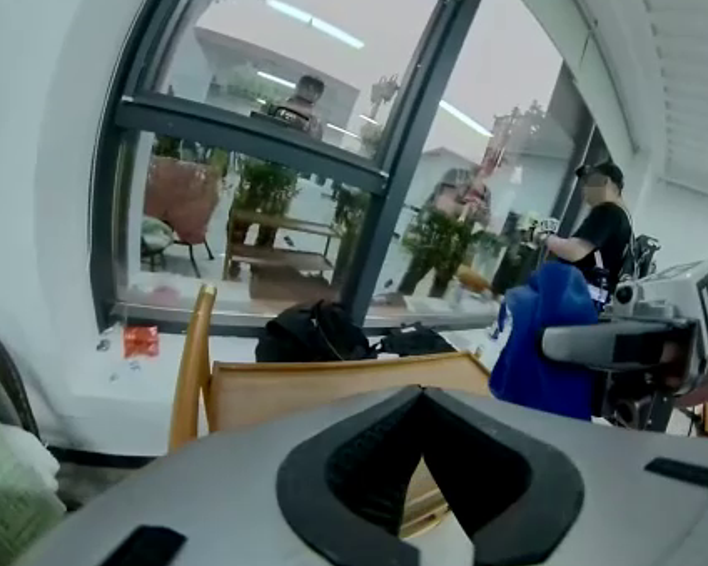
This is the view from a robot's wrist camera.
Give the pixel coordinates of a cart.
column 326, row 386
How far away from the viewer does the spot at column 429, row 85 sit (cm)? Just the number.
69.5
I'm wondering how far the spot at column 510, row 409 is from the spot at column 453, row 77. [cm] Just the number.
120.4
